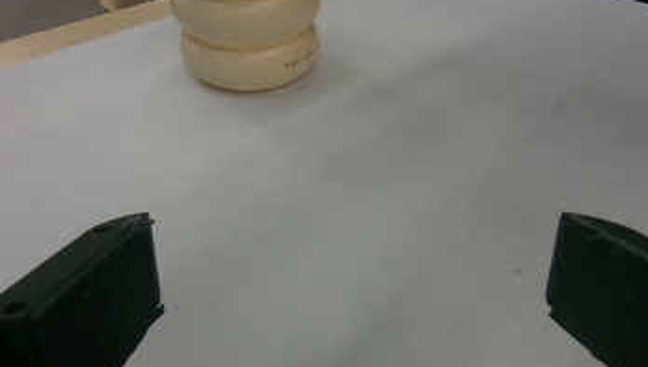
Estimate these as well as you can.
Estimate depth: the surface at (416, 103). 11.6 inches
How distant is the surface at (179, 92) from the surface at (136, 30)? 4.6 inches
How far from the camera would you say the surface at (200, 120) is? 10.7 inches
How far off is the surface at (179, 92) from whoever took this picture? 11.7 inches
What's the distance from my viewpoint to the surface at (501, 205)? 8.9 inches
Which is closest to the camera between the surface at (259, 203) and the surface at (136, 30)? the surface at (259, 203)
